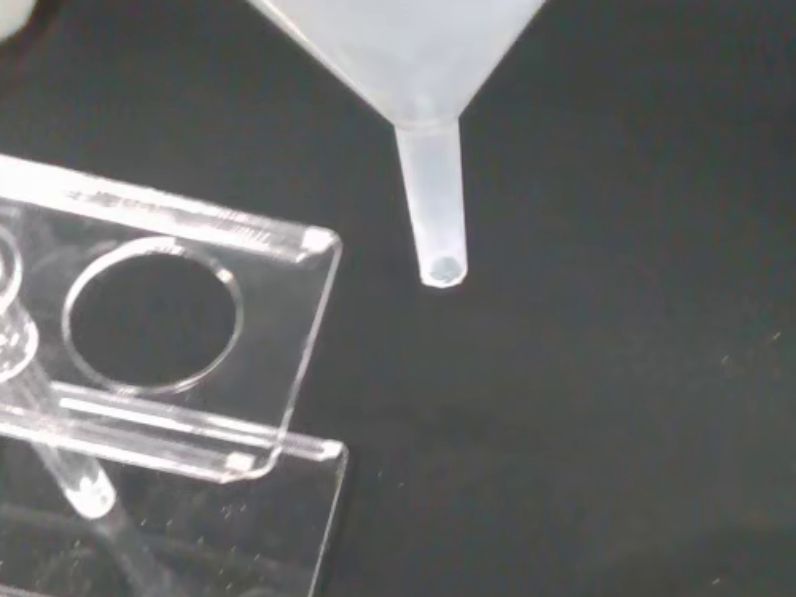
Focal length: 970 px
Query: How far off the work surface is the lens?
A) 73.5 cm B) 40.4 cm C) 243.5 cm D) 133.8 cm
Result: B
